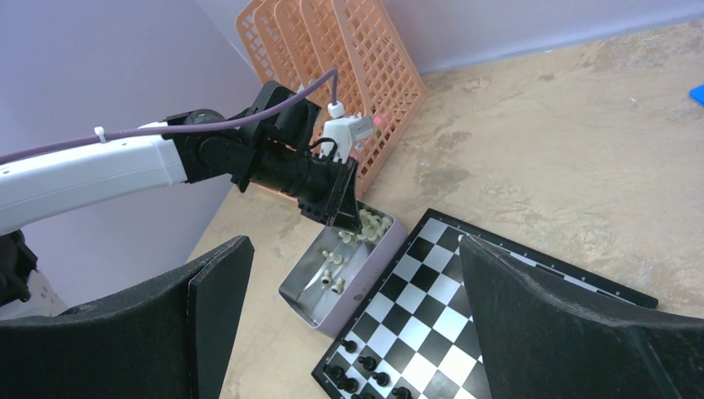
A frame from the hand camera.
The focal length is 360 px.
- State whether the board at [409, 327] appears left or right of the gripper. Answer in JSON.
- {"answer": "right"}
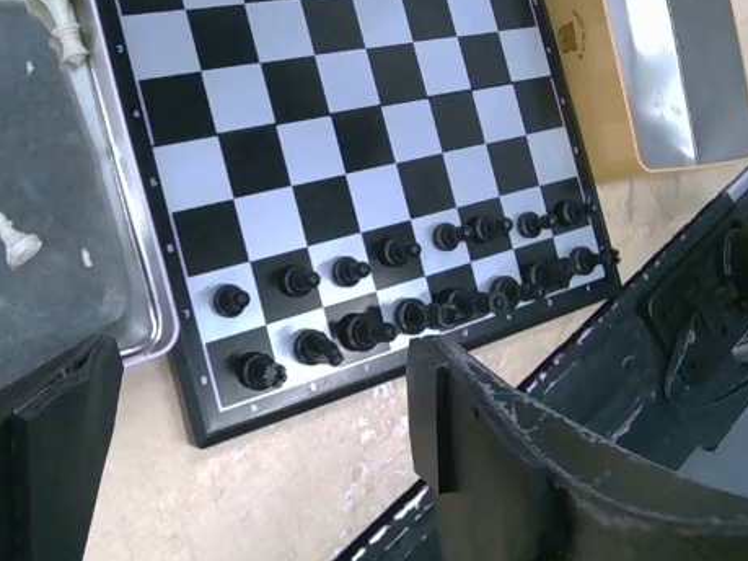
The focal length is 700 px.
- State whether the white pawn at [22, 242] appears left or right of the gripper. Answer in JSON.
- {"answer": "left"}
